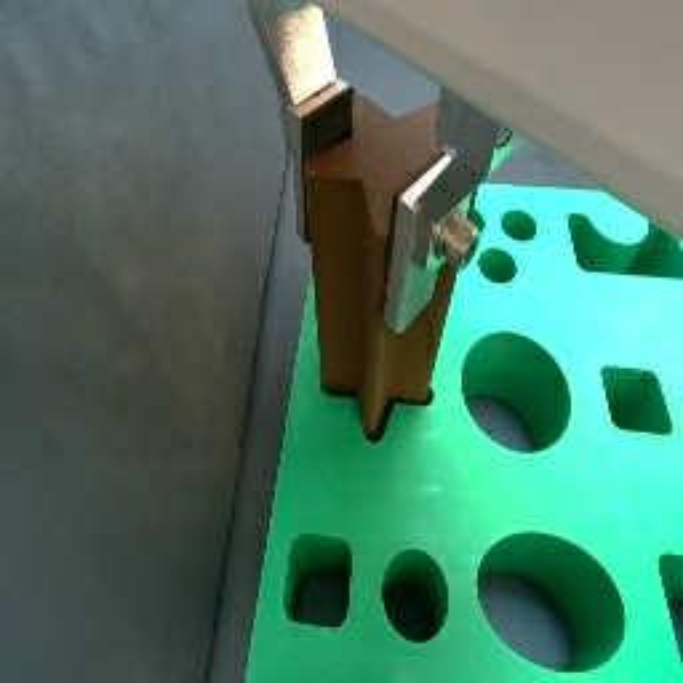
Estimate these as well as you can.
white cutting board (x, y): No white cutting board in view.
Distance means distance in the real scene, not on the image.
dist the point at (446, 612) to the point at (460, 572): 13 mm.
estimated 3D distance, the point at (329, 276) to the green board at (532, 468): 116 mm.
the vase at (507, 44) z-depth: No vase in view.
